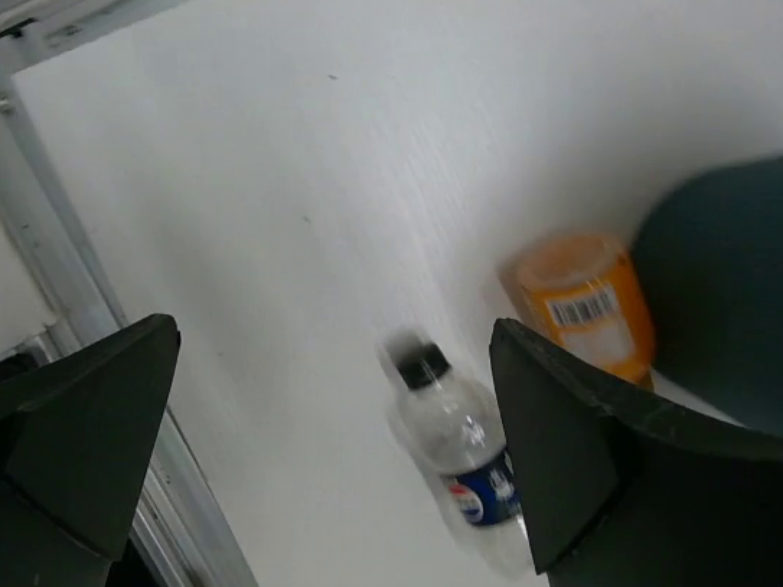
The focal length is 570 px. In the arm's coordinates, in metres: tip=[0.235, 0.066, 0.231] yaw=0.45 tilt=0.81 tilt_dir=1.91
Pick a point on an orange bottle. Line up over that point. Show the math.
Orange bottle: pixel (578, 284)
Spot straight below the gripper: (307, 262)
Gap right in the picture ~ 0.149 m
Gap up in the picture ~ -0.008 m
Picture right, in the arm's axes = (cos(yaw), sin(yaw)) = (cos(0.45), sin(0.45)) = (0.900, 0.435)
Picture up, in the arm's axes = (-sin(yaw), cos(yaw)) = (-0.435, 0.900)
Move = gap right * picture right + gap up * picture up = 0.149 * (0.900, 0.435) + (-0.008) * (-0.435, 0.900) = (0.138, 0.058) m
Goal = tip + move = (0.235, 0.066) + (0.138, 0.058) = (0.373, 0.124) m
Distance to move = sqrt(0.138**2 + 0.058**2) = 0.150 m
Lined up before the move (within 0.02 m)? 0.150 >= 0.02, so no
